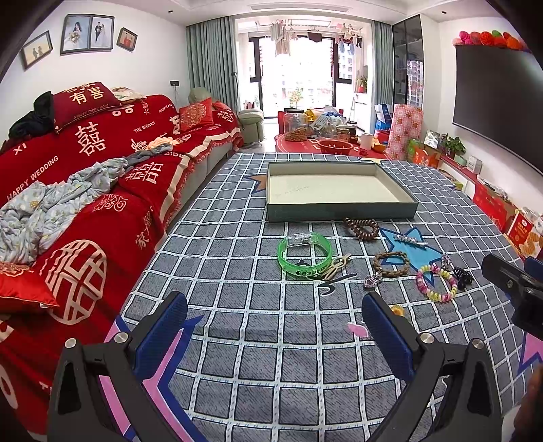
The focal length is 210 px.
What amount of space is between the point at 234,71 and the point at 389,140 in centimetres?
259.7

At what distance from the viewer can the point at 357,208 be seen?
335 millimetres

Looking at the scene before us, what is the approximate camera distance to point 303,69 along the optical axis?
139.93 inches

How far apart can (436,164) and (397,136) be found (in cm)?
64.9

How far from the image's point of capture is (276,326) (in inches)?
8.06

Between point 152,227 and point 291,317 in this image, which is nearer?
point 291,317

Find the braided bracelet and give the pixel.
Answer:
[390, 263]

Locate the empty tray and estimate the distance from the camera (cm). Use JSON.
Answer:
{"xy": [339, 193], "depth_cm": 42.0}

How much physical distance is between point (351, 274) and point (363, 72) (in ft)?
16.114

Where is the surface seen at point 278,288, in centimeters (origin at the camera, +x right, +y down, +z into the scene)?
(0.5, 6.7, 24.6)

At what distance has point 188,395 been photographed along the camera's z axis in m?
0.141

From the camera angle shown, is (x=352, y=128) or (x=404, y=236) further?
(x=352, y=128)

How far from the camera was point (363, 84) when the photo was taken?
131.70 inches

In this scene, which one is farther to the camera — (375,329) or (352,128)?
(352,128)

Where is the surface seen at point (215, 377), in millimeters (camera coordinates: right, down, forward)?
(-55, 137, 159)

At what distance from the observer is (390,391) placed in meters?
0.131

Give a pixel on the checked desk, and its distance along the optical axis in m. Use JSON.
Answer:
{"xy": [237, 340], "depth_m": 0.193}

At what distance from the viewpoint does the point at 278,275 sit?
0.262 meters

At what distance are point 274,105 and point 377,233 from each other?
15.991 feet

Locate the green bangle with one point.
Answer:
[304,255]

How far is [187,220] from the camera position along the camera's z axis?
36.8 centimetres
